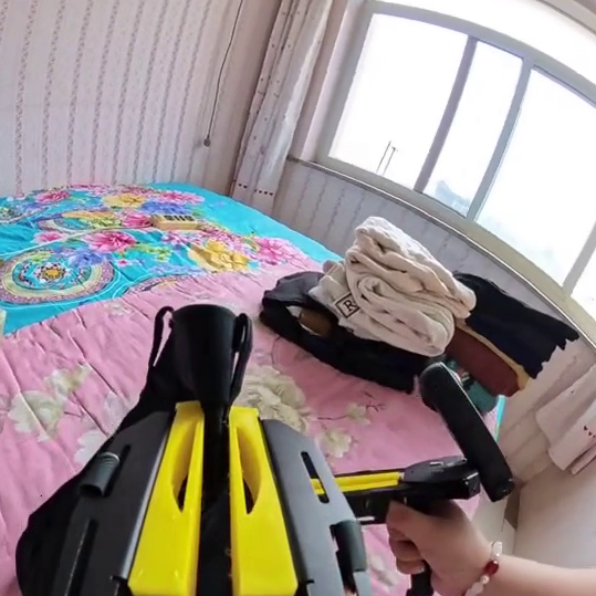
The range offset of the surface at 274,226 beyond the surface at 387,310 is 82.5 cm.
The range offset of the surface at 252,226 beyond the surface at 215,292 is 59.8 cm.
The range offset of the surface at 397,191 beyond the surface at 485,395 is 110.9 cm.
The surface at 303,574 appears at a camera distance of 5.0 cm.
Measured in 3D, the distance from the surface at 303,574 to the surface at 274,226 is 144.6 cm.
